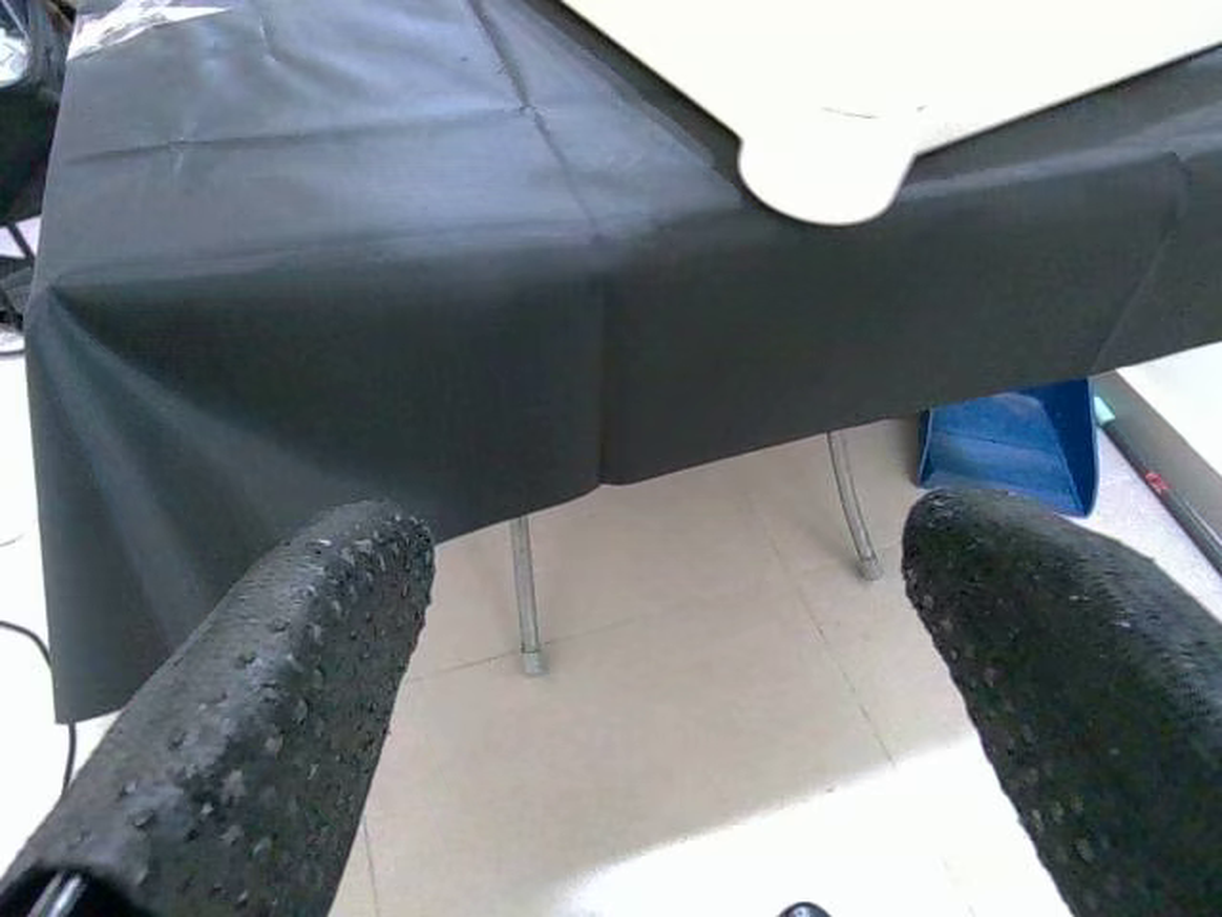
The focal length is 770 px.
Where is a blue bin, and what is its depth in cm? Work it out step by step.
Location: (1011, 440)
Opposite edges: (921, 448), (1096, 448)
Span in pixels = 1096 − 921 = 175 px
Actual span ≈ 23.6 cm
Depth = focal length × actual span ÷ span in pixels = 770 × 23.6 ÷ 175 = 103.8 cm
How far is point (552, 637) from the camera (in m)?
0.880
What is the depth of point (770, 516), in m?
1.004
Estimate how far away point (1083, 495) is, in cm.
103.6
